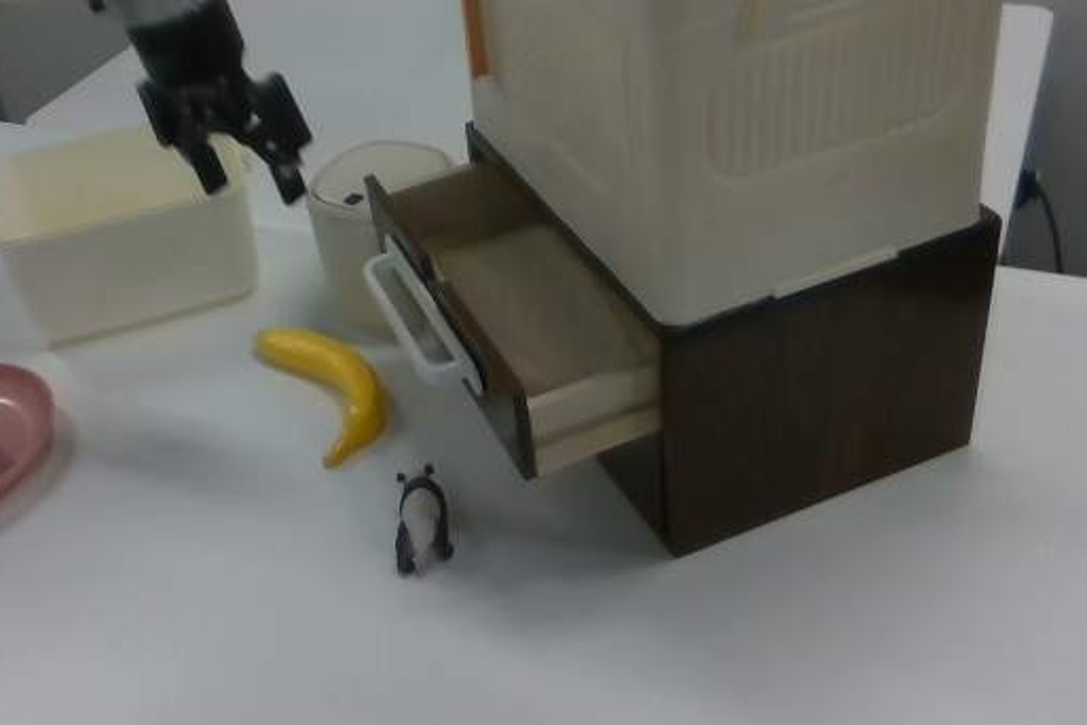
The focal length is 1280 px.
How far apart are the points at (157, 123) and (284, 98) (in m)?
0.137
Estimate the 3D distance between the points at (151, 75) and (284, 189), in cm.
12.7
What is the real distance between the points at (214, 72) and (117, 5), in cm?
8.1
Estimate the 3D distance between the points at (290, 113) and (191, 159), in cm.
12.4
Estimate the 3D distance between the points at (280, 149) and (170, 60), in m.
0.099
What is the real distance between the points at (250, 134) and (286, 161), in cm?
3.3
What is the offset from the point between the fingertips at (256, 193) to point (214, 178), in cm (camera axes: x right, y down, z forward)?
-3.6, -1.3, 2.3
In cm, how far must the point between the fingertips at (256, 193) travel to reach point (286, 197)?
5.1
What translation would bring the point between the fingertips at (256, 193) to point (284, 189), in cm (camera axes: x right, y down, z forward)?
2.6, -0.1, -4.6
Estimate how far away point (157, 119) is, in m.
0.999
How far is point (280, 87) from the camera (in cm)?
91.5
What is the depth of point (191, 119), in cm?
96.1
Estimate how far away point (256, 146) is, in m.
0.941
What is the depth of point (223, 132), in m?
0.957
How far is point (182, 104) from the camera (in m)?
0.951
